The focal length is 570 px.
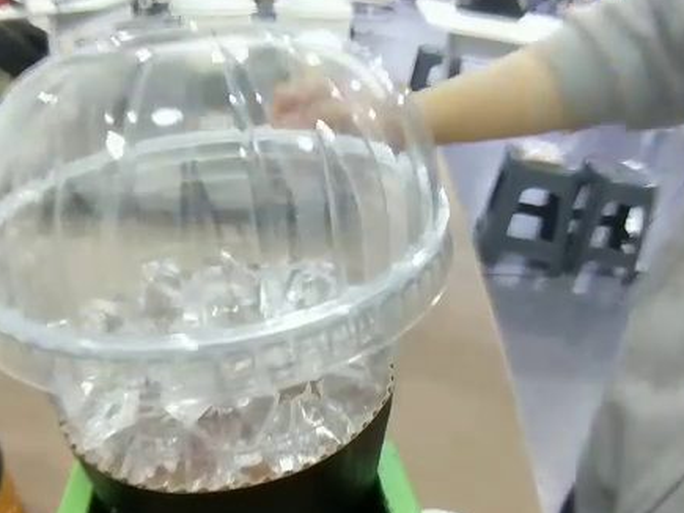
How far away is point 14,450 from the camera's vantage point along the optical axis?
0.285 m

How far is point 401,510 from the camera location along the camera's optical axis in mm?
107

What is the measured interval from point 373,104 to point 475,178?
279.3 cm

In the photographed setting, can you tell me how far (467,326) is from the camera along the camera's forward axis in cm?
41.9

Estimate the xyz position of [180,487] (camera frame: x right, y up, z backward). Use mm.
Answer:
(-26, -37, -83)

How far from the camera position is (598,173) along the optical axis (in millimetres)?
1957

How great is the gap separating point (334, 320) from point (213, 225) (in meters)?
0.021

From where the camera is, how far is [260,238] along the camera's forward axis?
3.06 inches

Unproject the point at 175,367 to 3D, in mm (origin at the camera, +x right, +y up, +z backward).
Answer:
(-22, -15, -72)

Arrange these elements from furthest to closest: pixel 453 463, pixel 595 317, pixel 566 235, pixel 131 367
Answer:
pixel 566 235 > pixel 595 317 > pixel 453 463 > pixel 131 367

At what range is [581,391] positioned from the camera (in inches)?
63.03

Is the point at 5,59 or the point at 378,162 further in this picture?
the point at 5,59

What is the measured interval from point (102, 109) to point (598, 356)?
190.6cm

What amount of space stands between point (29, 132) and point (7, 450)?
0.946ft

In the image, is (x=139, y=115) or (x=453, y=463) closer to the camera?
(x=139, y=115)

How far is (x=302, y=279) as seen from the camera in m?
0.078

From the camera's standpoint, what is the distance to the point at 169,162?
0.251ft
